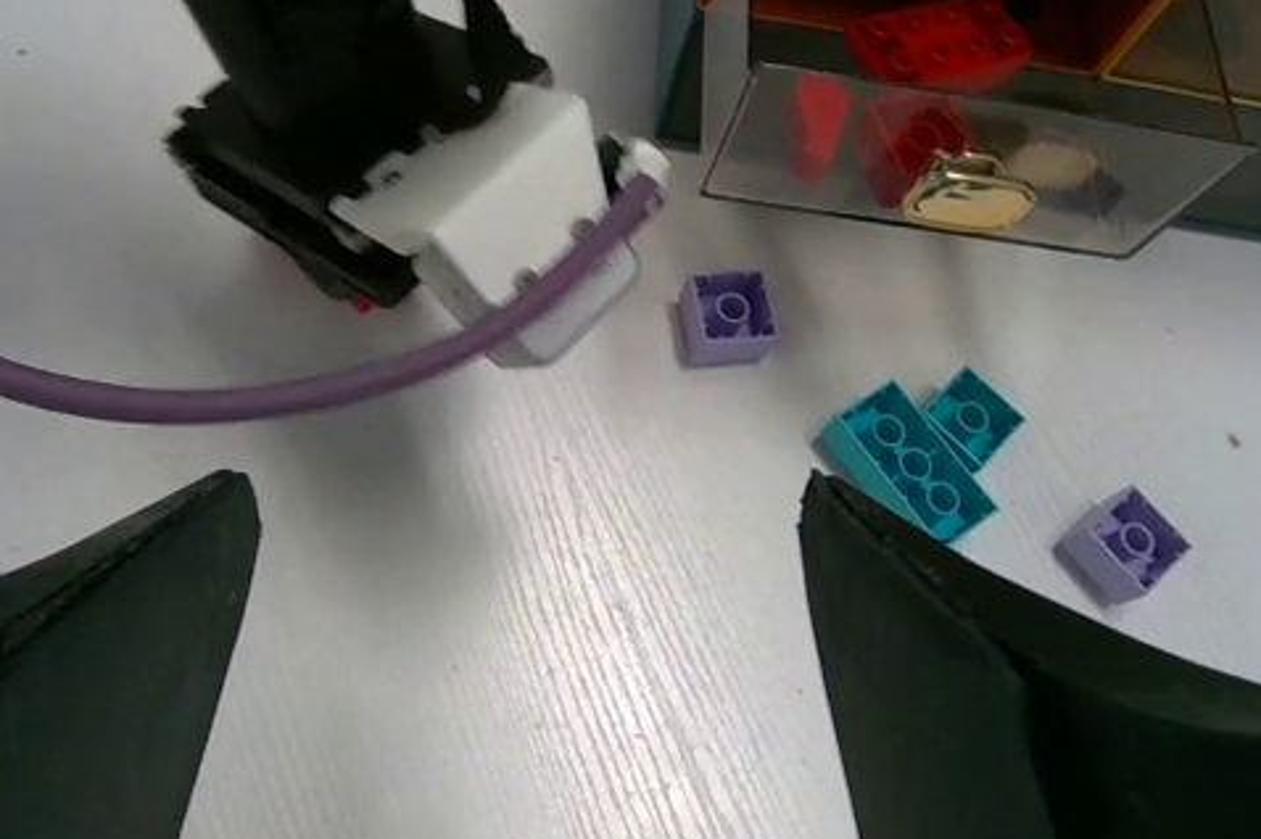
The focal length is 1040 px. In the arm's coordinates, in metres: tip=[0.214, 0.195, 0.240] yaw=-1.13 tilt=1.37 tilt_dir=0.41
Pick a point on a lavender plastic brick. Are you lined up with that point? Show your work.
Lavender plastic brick: at (1125, 547)
Going straight down, the gripper lands at: (446, 739)
Gap right in the image ~ 0.252 m
Gap up in the image ~ 0.073 m
Image right, in the arm's axes = (cos(yaw), sin(yaw)) = (cos(-1.13), sin(-1.13)) = (0.427, -0.904)
Image up, in the arm's axes = (-sin(yaw), cos(yaw)) = (0.904, 0.427)
Move = gap right * image right + gap up * image up = 0.252 * (0.427, -0.904) + 0.073 * (0.904, 0.427) = (0.174, -0.197) m
Target = tip + move = (0.214, 0.195) + (0.174, -0.197) = (0.388, -0.002) m
Length of the move = sqrt(0.174**2 + (-0.197)**2) = 0.263 m
Lined up (within 0.02 m)? 0.263 >= 0.02, so no
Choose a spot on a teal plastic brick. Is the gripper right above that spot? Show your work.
Teal plastic brick: at (882, 441)
Going straight down, the gripper lands at: (446, 739)
Gap right in the image ~ 0.164 m
Gap up in the image ~ 0.116 m
Image right, in the arm's axes = (cos(yaw), sin(yaw)) = (cos(-1.13), sin(-1.13)) = (0.427, -0.904)
Image up, in the arm's axes = (-sin(yaw), cos(yaw)) = (0.904, 0.427)
Move = gap right * image right + gap up * image up = 0.164 * (0.427, -0.904) + 0.116 * (0.904, 0.427) = (0.175, -0.099) m
Target = tip + move = (0.214, 0.195) + (0.175, -0.099) = (0.389, 0.096) m
Length of the move = sqrt(0.175**2 + (-0.099)**2) = 0.201 m
Lined up (within 0.02 m)? 0.201 >= 0.02, so no
